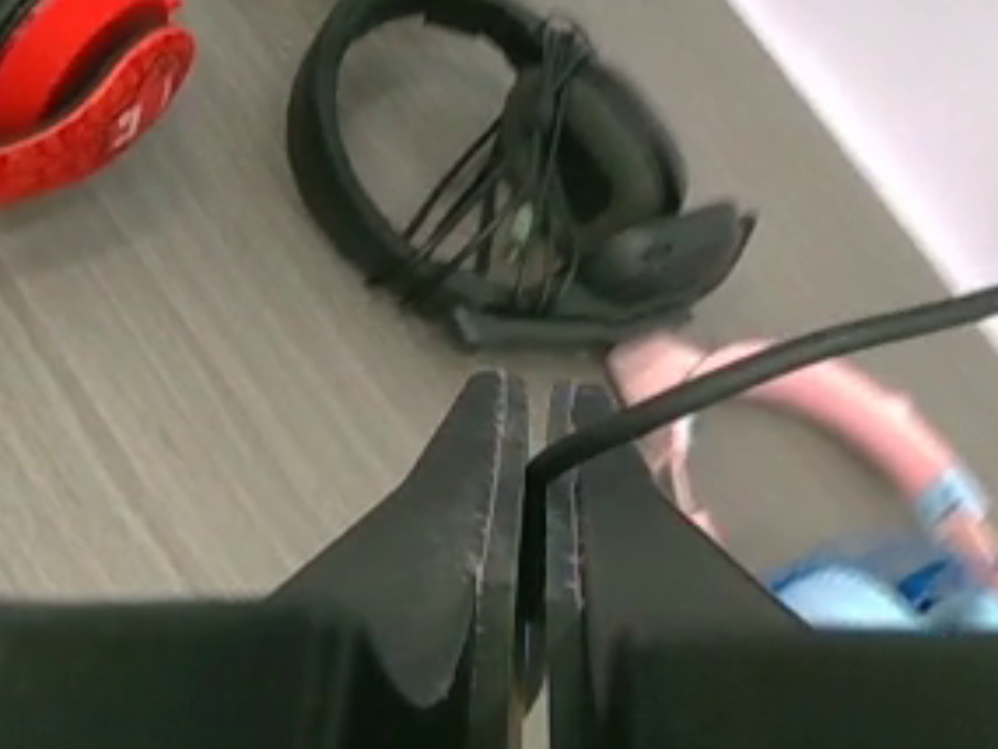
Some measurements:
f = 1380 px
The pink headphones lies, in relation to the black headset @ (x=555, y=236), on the right side of it in the image.
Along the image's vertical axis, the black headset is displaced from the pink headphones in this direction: up.
